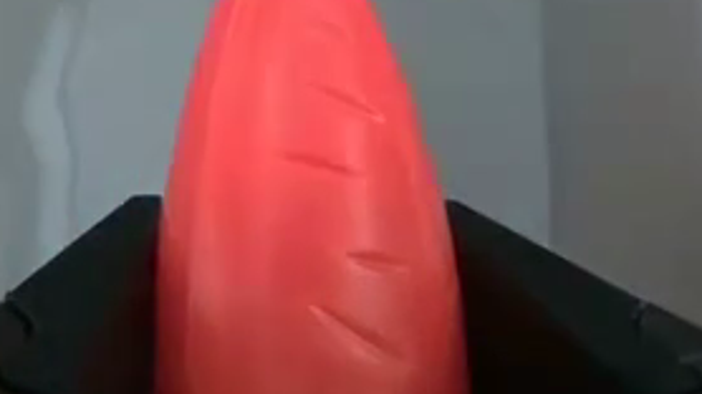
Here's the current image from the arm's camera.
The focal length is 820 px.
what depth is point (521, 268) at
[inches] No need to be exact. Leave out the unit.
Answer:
3
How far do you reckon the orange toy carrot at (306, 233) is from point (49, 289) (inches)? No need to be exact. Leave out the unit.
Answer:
1
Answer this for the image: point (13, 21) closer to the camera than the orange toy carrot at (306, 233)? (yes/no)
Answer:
No
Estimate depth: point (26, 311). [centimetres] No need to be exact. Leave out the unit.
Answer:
7
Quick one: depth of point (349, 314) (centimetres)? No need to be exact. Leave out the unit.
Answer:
8
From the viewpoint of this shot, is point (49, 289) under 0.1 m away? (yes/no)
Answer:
Yes
